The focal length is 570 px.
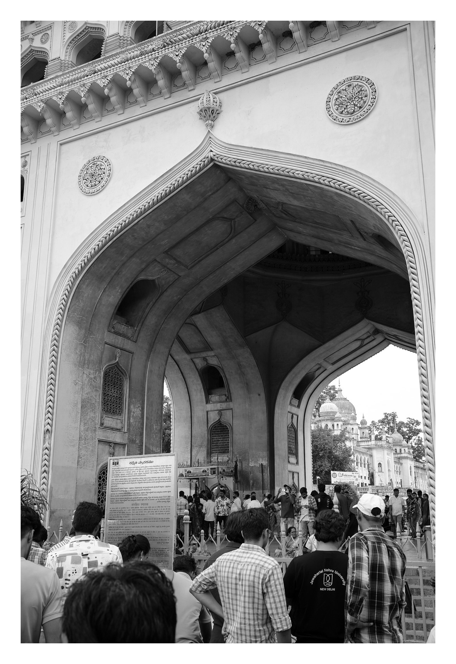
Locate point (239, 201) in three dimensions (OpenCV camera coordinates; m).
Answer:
(0.18, -2.13, 9.34)

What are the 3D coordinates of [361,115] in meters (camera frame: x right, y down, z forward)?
(1.73, -2.79, 7.36)

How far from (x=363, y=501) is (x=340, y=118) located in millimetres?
5941

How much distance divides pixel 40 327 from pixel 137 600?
26.1 feet

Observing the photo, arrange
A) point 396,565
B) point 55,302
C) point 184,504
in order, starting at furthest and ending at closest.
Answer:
1. point 184,504
2. point 55,302
3. point 396,565

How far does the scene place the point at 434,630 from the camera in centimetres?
256

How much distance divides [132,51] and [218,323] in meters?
8.03

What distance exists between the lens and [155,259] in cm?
983

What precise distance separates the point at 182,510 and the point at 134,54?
801cm

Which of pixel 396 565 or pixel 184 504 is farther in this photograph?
pixel 184 504

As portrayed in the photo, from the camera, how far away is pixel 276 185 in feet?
27.2

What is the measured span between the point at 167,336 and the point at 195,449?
5.73 m

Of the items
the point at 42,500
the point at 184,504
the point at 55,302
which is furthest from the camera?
the point at 184,504

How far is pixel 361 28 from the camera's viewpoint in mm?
7508

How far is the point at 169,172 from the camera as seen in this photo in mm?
8516

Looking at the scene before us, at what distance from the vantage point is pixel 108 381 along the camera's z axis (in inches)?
387

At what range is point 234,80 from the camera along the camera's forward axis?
27.7 feet

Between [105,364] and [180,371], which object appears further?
[180,371]

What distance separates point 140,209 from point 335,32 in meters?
3.64

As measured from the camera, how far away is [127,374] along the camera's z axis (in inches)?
400

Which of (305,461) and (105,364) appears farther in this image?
(305,461)

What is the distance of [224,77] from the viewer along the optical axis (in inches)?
338

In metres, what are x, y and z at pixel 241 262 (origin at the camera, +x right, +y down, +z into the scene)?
(0.26, -1.30, 10.70)
